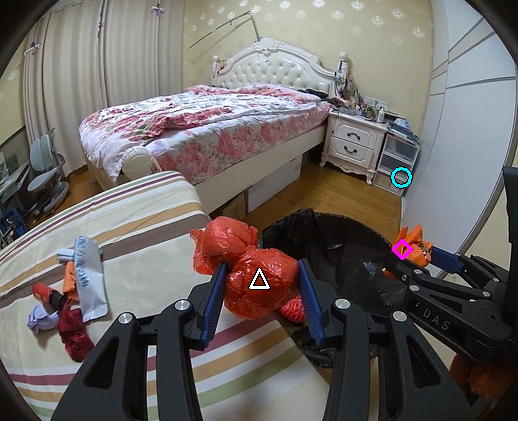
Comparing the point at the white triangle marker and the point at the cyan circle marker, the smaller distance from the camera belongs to the point at the white triangle marker.
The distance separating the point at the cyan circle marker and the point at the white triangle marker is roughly 184.3 centimeters.
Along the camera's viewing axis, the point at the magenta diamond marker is 14.5 centimeters out.
